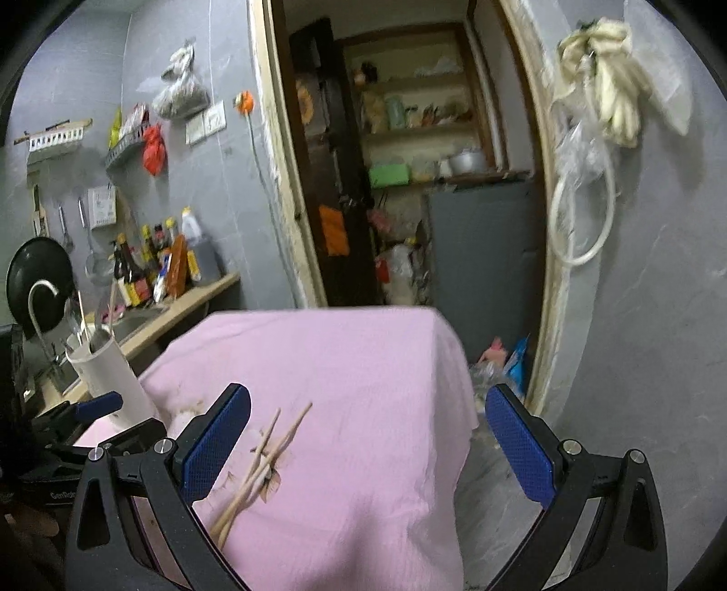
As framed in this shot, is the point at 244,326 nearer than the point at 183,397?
No

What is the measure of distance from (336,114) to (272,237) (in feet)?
3.295

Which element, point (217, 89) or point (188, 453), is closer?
point (188, 453)

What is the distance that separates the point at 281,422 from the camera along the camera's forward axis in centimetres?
25.8

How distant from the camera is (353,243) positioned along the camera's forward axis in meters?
1.486

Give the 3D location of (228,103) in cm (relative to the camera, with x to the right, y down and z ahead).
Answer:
(-39.8, -58.8, 57.7)

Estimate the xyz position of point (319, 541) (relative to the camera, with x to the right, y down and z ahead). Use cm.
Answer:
(-3.2, 16.3, 14.1)

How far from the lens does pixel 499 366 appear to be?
1082mm

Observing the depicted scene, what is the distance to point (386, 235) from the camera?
1844 millimetres

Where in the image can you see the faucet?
[32,304]

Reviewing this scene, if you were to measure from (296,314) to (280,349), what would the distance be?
0.326 feet

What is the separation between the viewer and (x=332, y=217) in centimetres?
139.7

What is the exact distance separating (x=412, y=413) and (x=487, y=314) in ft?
3.170

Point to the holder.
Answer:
(109, 378)

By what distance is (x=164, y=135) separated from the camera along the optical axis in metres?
0.646

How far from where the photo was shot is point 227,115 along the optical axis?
1.951 feet

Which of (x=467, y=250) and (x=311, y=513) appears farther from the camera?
(x=467, y=250)

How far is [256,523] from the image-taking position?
0.154 meters

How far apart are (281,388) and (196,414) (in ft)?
0.370

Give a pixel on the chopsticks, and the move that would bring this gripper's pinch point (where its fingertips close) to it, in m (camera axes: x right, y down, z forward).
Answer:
(259, 468), offset (-0.096, 0.108, 0.077)
